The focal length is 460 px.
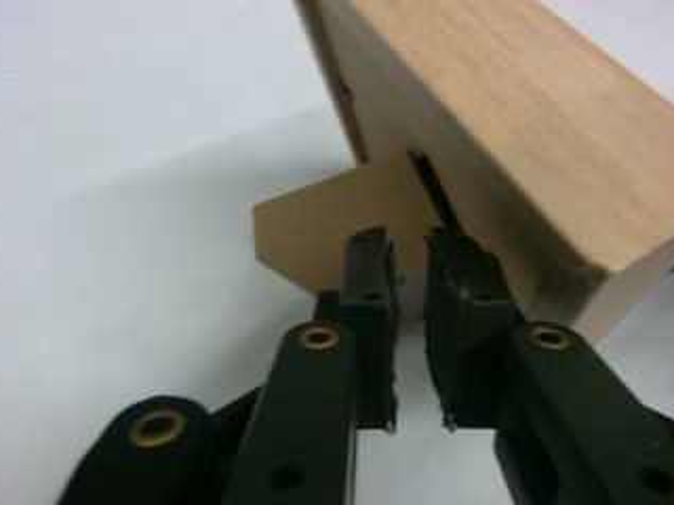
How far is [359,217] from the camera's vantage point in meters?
0.144

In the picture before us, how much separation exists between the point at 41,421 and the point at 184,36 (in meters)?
0.219

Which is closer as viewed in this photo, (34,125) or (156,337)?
(156,337)

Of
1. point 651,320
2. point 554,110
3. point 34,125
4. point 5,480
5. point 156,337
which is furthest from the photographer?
point 34,125

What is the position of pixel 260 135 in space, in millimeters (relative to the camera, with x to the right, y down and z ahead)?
(-38, -58, 228)

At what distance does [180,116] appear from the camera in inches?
9.08

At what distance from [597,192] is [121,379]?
0.484 feet

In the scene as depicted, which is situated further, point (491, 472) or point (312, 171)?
point (312, 171)

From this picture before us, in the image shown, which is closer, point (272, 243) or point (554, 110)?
point (554, 110)

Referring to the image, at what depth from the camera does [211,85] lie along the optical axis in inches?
9.76

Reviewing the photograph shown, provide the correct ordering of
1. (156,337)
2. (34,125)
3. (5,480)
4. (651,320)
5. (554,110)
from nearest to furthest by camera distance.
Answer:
(554,110), (5,480), (156,337), (651,320), (34,125)

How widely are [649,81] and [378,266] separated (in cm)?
32.3

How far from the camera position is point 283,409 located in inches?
2.25

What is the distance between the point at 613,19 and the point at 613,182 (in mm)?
362

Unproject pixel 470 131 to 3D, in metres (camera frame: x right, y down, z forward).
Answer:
(0.028, -0.025, 0.093)

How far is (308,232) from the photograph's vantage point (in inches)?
6.22

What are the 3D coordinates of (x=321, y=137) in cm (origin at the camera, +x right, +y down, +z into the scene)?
(-0.8, -5.8, 23.1)

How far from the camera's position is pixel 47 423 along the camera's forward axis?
14.3 cm

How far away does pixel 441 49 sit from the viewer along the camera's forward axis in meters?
0.102

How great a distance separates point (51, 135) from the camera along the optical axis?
21.4 cm

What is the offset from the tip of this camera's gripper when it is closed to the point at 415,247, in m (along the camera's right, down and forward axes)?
(0.007, -0.004, 0.024)

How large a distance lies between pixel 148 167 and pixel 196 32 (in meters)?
0.115

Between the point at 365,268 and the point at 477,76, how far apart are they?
0.159ft

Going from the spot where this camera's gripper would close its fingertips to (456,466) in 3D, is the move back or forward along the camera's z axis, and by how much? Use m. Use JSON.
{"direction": "forward", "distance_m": 0.034}

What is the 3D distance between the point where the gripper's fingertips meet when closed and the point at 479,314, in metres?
0.038

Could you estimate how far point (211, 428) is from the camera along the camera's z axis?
61mm

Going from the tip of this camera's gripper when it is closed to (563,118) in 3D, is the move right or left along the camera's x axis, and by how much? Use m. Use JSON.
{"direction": "right", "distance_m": 0.030}
